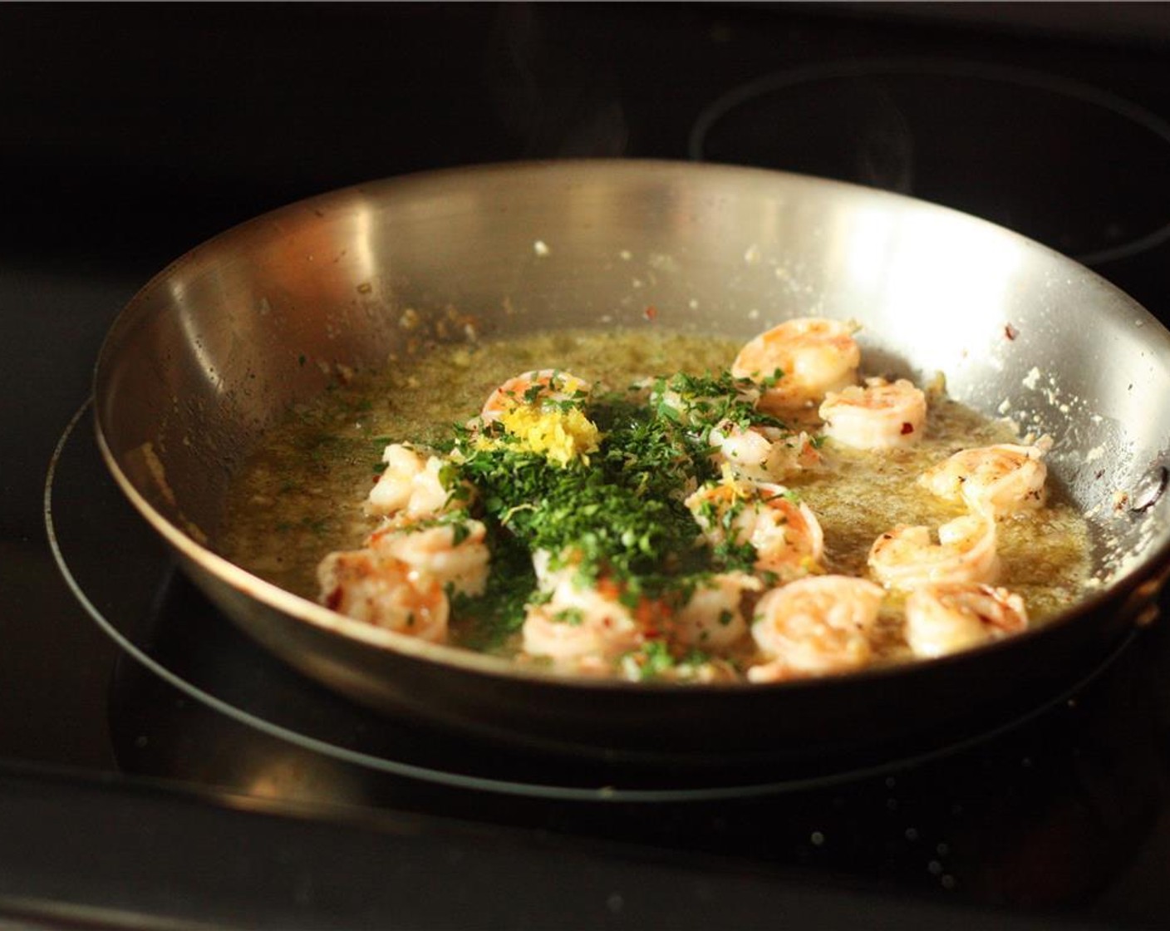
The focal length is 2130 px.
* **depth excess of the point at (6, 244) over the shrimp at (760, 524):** 5.3 inches
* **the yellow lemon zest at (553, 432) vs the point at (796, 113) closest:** The yellow lemon zest at (553, 432)
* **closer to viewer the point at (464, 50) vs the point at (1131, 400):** The point at (1131, 400)
